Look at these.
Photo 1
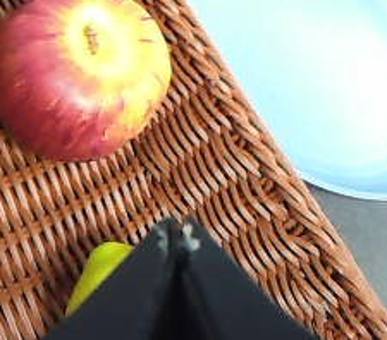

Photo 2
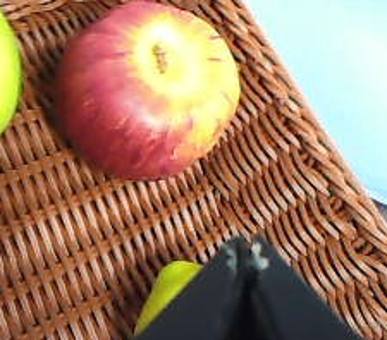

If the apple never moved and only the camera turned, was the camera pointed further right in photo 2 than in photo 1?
no
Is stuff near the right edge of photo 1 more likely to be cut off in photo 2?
yes
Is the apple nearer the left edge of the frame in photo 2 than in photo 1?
no
